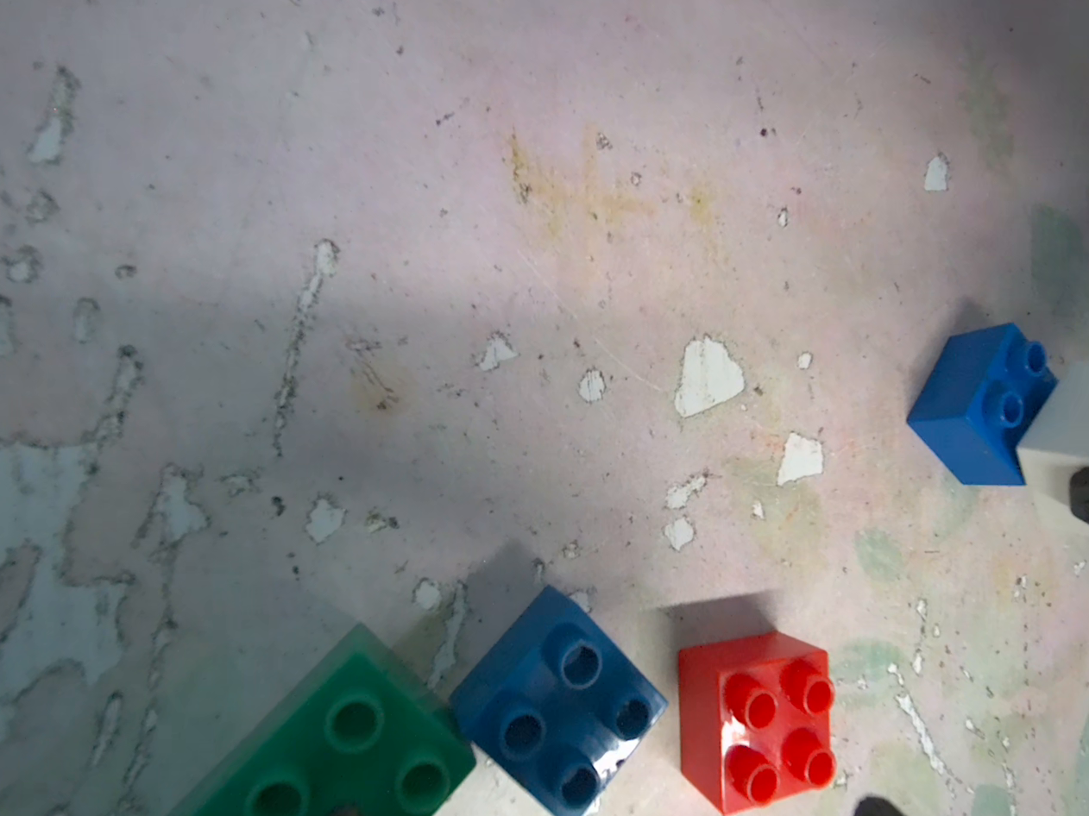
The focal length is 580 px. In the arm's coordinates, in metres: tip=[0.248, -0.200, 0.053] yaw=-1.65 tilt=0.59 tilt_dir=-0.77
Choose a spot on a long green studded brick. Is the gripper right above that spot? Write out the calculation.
Long green studded brick: at (360, 742)
Going straight down, the gripper lands at: (571, 756)
Error right in the image ≈ -0.037 m
Error up in the image ≈ 0.009 m
Image right, in the arm's axes = (cos(yaw), sin(yaw)) = (cos(-1.65), sin(-1.65)) = (-0.079, -0.997)
Image up, in the arm's axes = (-sin(yaw), cos(yaw)) = (0.997, -0.079)
Move = error right × image right + error up × image up = -0.037 × (-0.079, -0.997) + 0.009 × (0.997, -0.079) = (0.012, 0.036) m
Goal = tip + move = (0.248, -0.200) + (0.012, 0.036) = (0.260, -0.164) m
Length of the move = √(0.012² + 0.036²) = 0.038 m
Lined up (within 0.02 m)? 0.038 ≥ 0.02, so no
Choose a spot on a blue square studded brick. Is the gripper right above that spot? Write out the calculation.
Blue square studded brick: at (555, 703)
Going straight down, the gripper lands at: (571, 756)
Error right in the image ≈ -0.003 m
Error up in the image ≈ 0.009 m
Image right, in the arm's axes = (cos(yaw), sin(yaw)) = (cos(-1.65), sin(-1.65)) = (-0.079, -0.997)
Image up, in the arm's axes = (-sin(yaw), cos(yaw)) = (0.997, -0.079)
Move = error right × image right + error up × image up = -0.003 × (-0.079, -0.997) + 0.009 × (0.997, -0.079) = (0.009, 0.002) m
Goal = tip + move = (0.248, -0.200) + (0.009, 0.002) = (0.257, -0.198) m
Length of the move = √(0.009² + 0.002²) = 0.009 m
Lined up (within 0.02 m)? 0.009 < 0.02, so yes
